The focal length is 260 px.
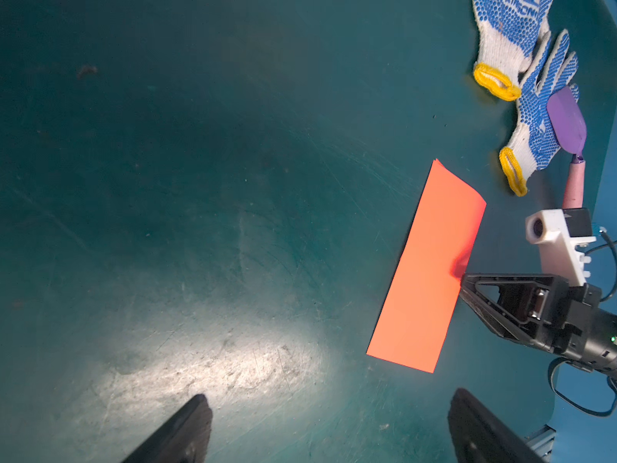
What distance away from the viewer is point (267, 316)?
0.653 feet

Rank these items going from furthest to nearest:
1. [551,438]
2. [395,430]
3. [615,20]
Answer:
1. [551,438]
2. [615,20]
3. [395,430]

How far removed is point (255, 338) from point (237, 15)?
0.203 m

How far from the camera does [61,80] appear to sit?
141mm

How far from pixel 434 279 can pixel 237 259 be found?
0.714ft

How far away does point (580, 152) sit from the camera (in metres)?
0.349

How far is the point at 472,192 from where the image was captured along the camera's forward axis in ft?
0.966

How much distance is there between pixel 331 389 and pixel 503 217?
0.305m

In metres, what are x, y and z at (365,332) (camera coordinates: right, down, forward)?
(0.056, 0.092, 0.244)

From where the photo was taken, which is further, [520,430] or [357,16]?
[520,430]

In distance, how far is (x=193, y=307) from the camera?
0.176m

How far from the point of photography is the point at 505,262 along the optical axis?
1.138ft

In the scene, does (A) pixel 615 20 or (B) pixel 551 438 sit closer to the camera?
(A) pixel 615 20

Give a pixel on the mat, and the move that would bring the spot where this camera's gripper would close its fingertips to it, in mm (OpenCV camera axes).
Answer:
(428, 274), offset (127, -10, 184)

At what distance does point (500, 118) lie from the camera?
304 mm

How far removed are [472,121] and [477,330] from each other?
0.254m

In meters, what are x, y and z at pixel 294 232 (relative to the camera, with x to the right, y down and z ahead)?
(-0.010, 0.002, 0.202)

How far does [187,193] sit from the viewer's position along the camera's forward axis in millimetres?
169
